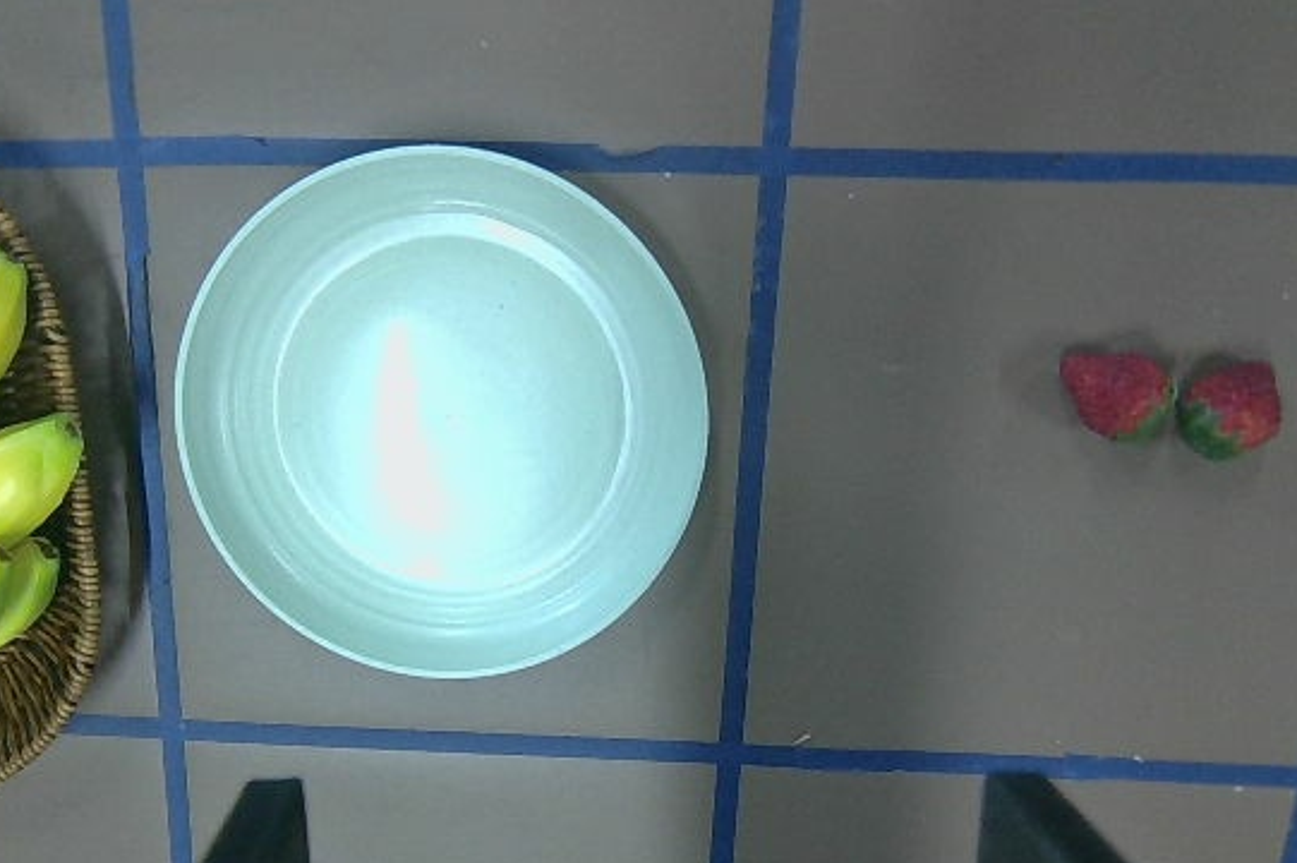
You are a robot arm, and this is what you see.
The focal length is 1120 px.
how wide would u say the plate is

7.7 inches.

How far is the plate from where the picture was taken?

16.8 inches.

